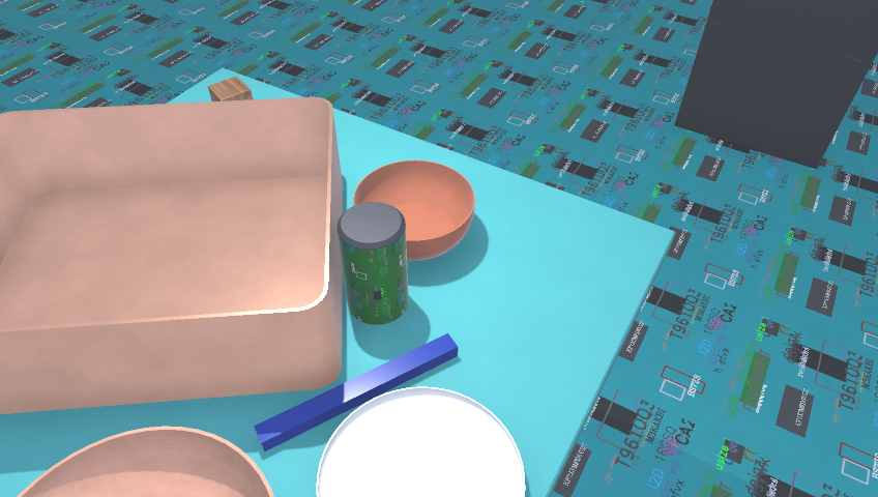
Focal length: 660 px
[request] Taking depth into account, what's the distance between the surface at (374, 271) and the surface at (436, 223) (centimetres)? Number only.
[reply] 18
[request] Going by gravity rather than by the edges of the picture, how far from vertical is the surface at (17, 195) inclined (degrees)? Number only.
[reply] 0
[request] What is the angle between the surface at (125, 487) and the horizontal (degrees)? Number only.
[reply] 35
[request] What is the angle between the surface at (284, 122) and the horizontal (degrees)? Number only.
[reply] 90
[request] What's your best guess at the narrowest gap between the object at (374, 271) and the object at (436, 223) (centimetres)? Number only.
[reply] 1
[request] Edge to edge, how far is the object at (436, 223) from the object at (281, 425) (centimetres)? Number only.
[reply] 10
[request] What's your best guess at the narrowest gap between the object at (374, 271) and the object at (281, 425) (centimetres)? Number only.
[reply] 5
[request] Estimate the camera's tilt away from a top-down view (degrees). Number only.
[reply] 44
